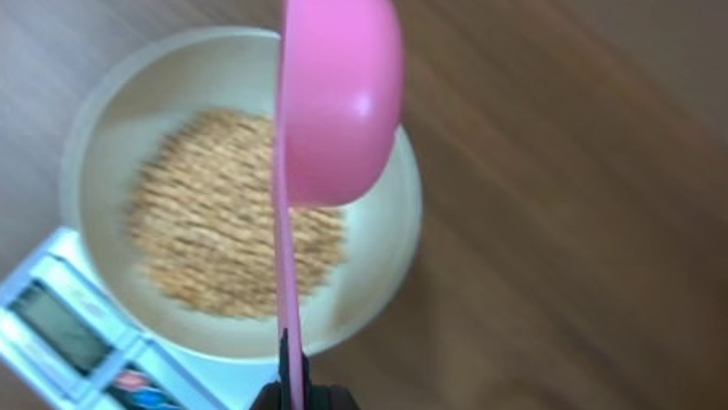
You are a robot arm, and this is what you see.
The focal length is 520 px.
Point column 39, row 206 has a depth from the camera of 30.9cm.
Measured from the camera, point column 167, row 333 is 22.9cm away.
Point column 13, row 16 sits 33.8cm from the camera.
